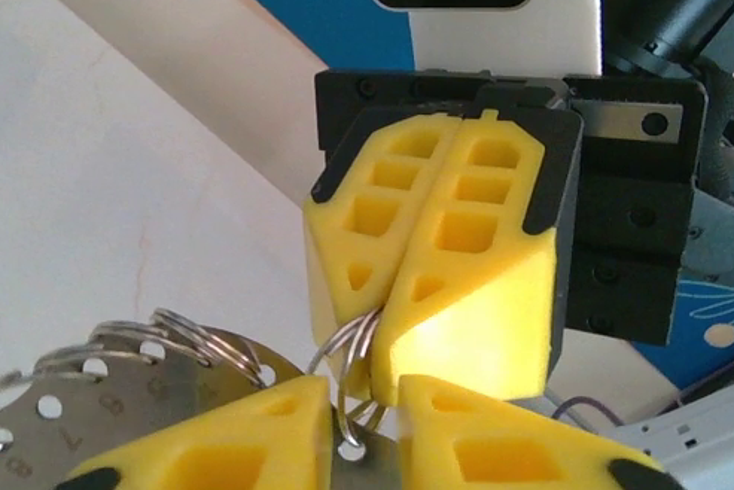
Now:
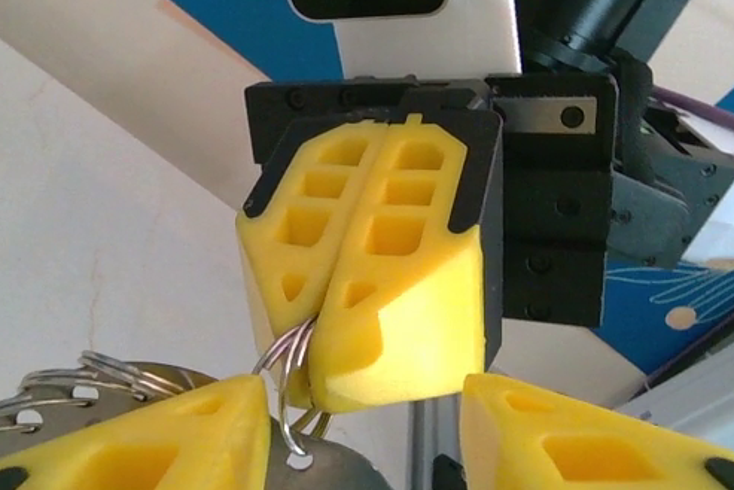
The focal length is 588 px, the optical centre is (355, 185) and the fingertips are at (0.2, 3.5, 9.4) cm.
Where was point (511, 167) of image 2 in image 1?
[586, 172]
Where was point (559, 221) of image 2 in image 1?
[631, 231]
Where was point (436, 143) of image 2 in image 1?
[512, 141]
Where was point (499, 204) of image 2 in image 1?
[573, 209]
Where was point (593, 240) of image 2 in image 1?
[666, 254]
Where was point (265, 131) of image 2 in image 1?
[333, 118]
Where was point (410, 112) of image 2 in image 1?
[485, 108]
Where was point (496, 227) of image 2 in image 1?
[568, 232]
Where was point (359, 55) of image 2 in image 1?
[433, 47]
